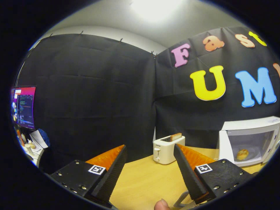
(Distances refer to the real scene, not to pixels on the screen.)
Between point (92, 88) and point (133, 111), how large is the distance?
0.436m

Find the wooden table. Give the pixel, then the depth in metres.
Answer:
[142, 178], 0.324 metres

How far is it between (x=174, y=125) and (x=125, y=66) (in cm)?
83.7

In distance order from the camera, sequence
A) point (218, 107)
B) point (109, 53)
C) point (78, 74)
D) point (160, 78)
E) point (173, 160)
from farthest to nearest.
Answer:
1. point (160, 78)
2. point (109, 53)
3. point (78, 74)
4. point (218, 107)
5. point (173, 160)

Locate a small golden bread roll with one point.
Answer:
(242, 154)

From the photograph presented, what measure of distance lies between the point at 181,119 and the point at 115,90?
663 mm

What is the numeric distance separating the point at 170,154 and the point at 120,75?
84.8cm

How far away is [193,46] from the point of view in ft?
2.298

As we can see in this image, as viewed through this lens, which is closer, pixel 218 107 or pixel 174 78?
pixel 218 107

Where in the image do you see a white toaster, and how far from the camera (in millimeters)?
[165, 150], 418 millimeters

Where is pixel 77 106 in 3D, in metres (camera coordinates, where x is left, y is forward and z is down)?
(0.492, 0.632, 0.006)

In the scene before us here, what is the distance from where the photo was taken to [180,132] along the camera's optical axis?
0.762 metres

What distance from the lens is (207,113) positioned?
58.1 centimetres

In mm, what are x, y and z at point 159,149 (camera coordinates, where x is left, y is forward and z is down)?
(-95, 445, 268)

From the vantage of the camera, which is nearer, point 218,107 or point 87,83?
point 218,107

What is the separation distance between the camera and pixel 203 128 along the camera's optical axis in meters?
0.589

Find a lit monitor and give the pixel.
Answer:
(24,106)

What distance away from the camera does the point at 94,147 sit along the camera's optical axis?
64.8 cm

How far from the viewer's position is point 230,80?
43.2cm

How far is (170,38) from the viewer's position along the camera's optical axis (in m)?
1.693

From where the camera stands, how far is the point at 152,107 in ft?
3.339

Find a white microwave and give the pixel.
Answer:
(253, 140)
